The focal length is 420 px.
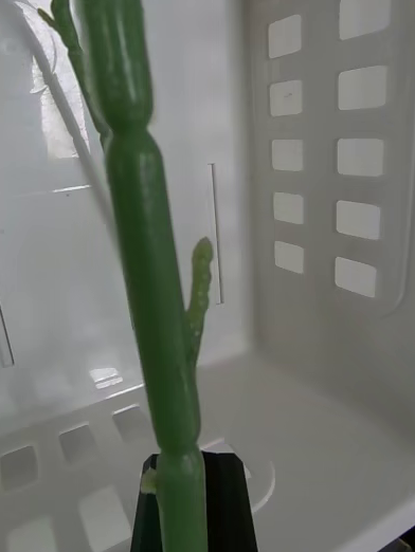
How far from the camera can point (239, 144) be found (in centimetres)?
20.4

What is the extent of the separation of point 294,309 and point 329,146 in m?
0.081

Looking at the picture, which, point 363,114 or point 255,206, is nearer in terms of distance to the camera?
point 363,114

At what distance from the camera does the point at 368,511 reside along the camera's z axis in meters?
0.146

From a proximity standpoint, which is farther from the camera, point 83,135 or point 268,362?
point 268,362

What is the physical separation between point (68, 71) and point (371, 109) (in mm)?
116

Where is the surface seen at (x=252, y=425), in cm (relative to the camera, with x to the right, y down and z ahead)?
(2.0, 6.6, 18.7)

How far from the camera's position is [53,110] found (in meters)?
0.159

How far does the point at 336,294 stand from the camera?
0.185 m

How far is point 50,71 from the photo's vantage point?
154 mm

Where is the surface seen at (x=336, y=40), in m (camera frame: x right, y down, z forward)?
(0.048, -0.088, 0.154)

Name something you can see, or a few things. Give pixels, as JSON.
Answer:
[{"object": "green stem", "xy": [147, 237]}]

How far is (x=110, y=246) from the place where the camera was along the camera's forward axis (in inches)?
7.42

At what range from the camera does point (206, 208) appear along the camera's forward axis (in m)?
0.206

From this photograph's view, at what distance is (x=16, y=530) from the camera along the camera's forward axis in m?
0.146

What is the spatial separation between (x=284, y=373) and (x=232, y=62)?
0.154 metres

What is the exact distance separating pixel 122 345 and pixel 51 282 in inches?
1.89
